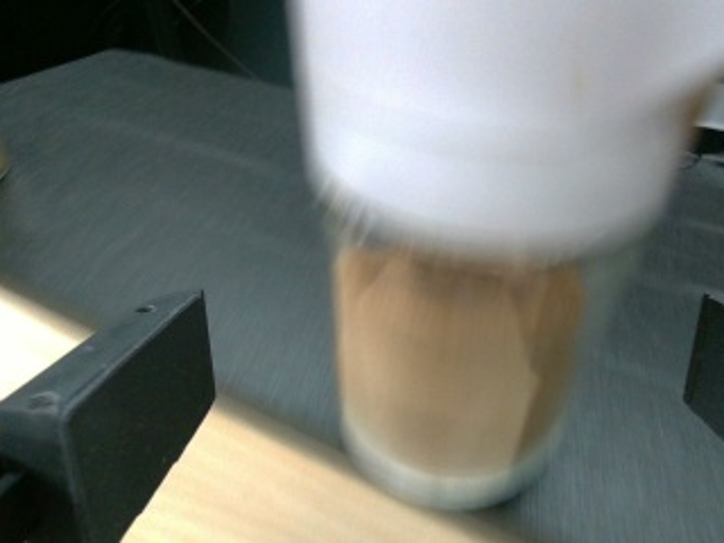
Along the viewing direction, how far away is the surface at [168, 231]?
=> approx. 20.3 centimeters
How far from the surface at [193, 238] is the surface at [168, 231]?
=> approx. 1.2 centimeters
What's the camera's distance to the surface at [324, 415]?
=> approx. 14.2 centimeters
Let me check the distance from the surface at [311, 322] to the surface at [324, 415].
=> approx. 3.5 centimeters
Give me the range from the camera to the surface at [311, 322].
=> approx. 16.7 centimeters
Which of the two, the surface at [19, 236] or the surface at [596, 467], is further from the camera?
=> the surface at [19, 236]
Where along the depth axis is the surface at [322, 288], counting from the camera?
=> approx. 17.8 centimeters
